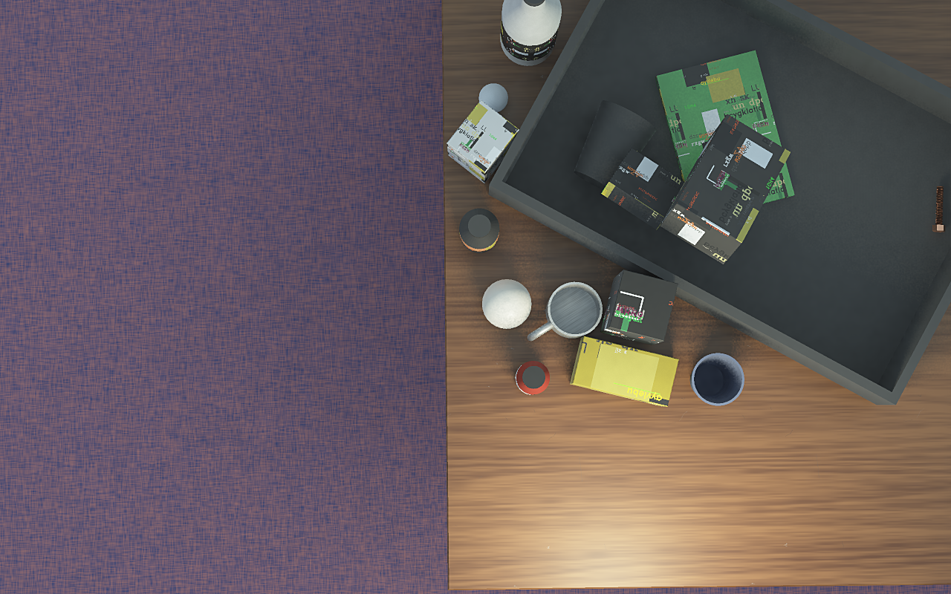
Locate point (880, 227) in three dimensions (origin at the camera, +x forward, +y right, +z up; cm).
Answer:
(259.5, 55.3, 9.5)

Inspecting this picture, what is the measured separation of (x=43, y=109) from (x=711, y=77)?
4.438 ft

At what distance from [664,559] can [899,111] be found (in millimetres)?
692

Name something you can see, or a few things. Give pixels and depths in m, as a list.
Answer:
- bolt (939,211): 2.585 m

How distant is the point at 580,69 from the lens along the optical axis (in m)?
2.61

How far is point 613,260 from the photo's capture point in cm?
256.9

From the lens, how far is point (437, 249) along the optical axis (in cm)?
337.7

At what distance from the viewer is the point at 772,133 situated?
2.59 metres

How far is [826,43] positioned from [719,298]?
1.217 feet

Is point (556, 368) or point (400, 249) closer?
point (556, 368)

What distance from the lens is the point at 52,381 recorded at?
3365 mm

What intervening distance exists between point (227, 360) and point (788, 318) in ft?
3.83

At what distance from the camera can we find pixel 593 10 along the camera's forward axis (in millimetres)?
2493

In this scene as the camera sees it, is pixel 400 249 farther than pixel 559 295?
Yes

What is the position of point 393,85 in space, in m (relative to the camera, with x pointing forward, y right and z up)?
(3.393, -0.146, 0.378)

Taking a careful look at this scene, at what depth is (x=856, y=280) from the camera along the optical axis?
259.1 cm

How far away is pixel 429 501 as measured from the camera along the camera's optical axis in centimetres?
335.3
